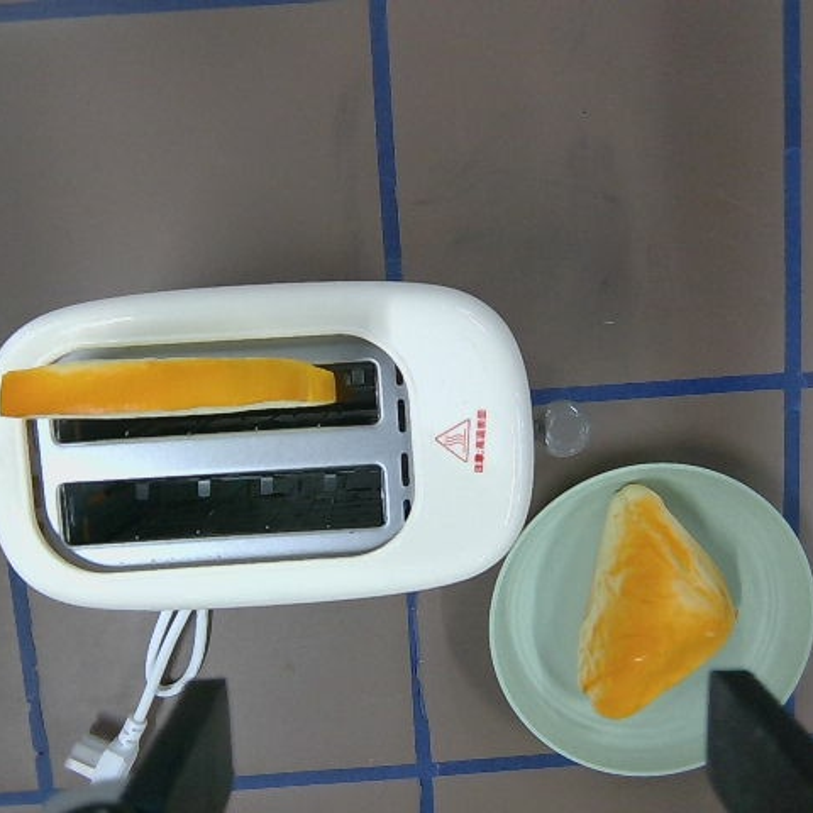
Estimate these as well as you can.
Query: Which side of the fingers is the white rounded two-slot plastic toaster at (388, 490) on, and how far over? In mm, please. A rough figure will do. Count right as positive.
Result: -19
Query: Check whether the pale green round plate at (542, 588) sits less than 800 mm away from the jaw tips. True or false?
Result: true
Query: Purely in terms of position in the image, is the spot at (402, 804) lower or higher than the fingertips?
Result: lower
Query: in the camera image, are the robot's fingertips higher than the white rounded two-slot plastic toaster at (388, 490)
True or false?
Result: false
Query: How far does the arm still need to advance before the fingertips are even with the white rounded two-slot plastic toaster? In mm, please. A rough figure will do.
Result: 159
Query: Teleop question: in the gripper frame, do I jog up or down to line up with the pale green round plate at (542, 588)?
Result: down
